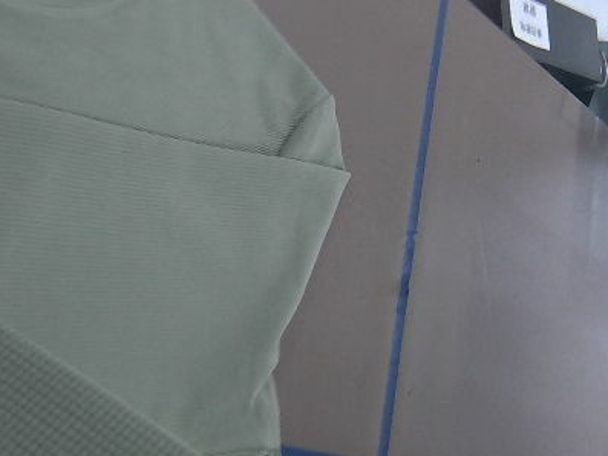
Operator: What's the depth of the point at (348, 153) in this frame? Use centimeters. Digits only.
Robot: 51.4
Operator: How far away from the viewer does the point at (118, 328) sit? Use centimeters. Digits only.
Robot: 36.0
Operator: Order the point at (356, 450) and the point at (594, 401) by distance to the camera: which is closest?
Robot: point at (356, 450)
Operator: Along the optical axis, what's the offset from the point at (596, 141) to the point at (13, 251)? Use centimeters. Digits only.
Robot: -47.7
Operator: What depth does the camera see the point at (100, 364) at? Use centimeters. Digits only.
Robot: 35.0
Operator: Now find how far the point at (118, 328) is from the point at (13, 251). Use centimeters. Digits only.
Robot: 6.7
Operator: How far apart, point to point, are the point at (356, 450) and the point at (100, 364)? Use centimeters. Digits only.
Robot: 21.0
